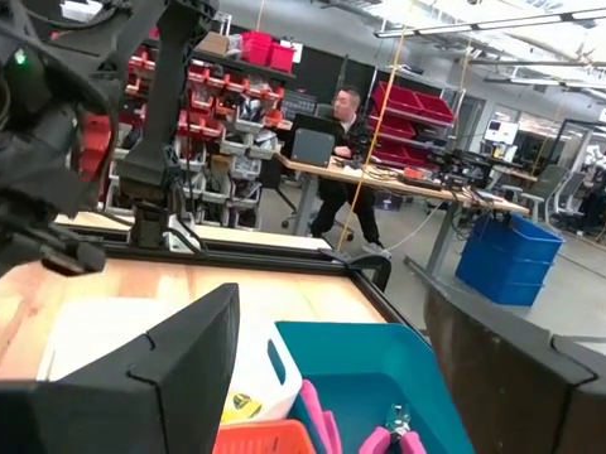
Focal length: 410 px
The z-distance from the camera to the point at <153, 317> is 396 mm.
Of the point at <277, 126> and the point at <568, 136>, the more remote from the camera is the point at <568, 136>.
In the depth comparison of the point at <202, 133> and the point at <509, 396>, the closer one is the point at <509, 396>.
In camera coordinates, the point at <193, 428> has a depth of 72 mm.
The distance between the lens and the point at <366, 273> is 780 mm.
